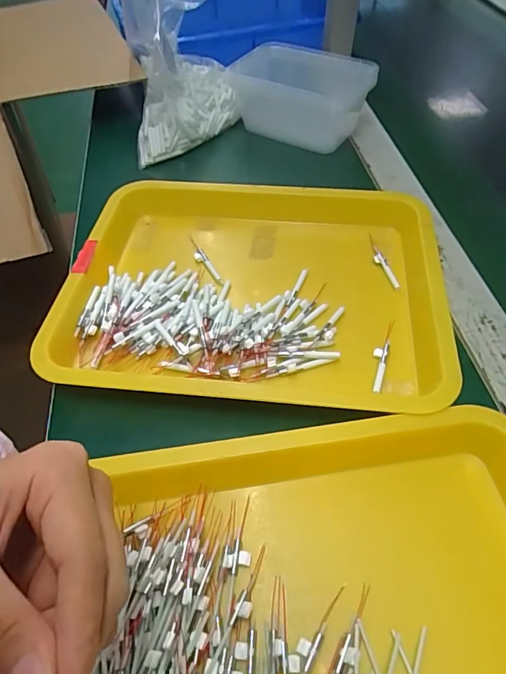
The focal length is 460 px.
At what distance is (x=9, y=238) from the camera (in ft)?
1.86

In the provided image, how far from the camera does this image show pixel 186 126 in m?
0.58

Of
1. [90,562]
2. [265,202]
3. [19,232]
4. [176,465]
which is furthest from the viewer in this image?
[19,232]

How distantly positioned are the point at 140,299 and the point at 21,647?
0.993 feet

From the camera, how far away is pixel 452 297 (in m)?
0.42

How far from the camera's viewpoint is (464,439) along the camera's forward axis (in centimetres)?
31.0

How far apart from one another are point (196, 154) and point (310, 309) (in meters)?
0.33

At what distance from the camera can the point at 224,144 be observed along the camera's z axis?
0.63 metres

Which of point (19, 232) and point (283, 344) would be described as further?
point (19, 232)

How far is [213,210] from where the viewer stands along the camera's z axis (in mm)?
505

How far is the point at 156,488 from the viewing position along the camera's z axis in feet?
1.00

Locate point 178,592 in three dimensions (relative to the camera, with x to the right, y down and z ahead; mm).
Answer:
(-43, 147, 262)

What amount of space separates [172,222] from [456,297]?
0.30 meters

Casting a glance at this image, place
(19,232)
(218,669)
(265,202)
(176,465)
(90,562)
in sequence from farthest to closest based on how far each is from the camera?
(19,232) > (265,202) > (176,465) > (218,669) > (90,562)

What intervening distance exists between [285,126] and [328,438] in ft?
1.60

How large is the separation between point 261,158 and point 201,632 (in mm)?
549

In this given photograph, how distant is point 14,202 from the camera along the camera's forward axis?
1.895 ft

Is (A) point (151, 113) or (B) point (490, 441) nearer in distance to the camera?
(B) point (490, 441)

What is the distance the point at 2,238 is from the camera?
0.56m

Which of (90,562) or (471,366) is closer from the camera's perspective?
(90,562)

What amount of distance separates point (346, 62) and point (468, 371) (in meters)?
0.44

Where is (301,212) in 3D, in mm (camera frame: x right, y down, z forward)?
(53, -136, 496)

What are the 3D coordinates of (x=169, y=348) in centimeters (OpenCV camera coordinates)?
(-7.1, 1.0, 38.9)
